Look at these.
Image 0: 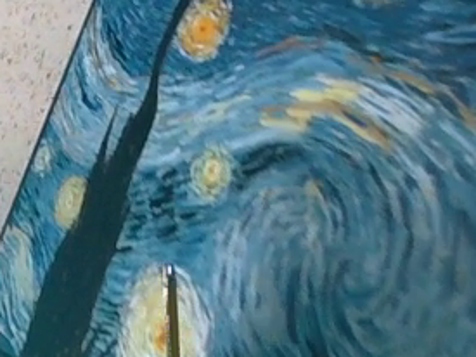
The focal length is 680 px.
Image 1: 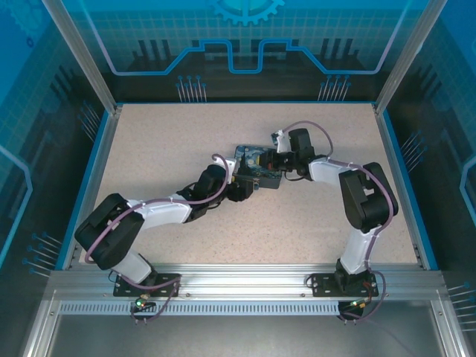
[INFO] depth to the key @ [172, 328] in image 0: 0.111 m
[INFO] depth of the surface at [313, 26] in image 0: 0.103 m
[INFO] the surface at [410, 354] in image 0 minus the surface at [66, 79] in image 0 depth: -0.060 m
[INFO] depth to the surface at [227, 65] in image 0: 0.114 m
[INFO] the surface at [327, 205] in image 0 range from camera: 0.097 m
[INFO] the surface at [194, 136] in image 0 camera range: 0.116 m
